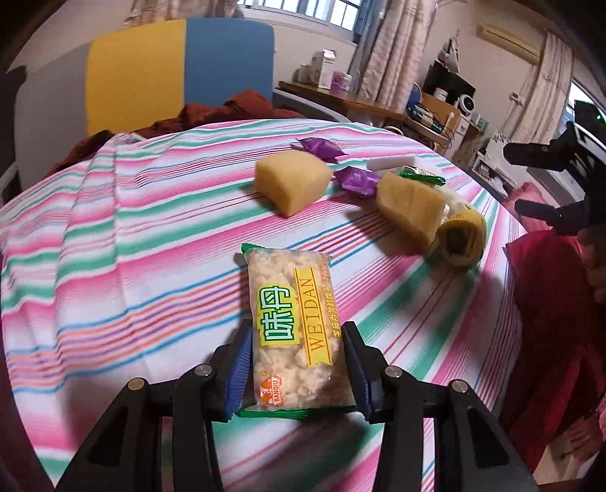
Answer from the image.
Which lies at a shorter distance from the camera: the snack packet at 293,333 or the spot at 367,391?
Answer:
The spot at 367,391.
